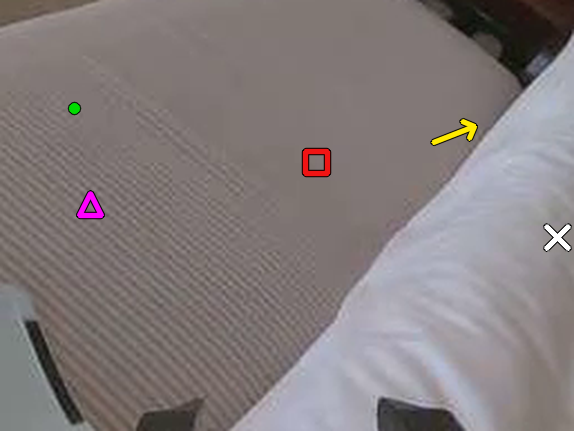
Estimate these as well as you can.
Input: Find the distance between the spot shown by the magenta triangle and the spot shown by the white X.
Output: 371 mm
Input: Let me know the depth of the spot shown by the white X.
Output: 695 mm
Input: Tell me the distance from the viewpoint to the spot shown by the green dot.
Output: 800 mm
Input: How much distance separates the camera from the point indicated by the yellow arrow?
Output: 1264 mm
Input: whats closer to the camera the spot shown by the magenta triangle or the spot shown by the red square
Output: the spot shown by the magenta triangle
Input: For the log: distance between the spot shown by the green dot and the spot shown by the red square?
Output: 274 mm
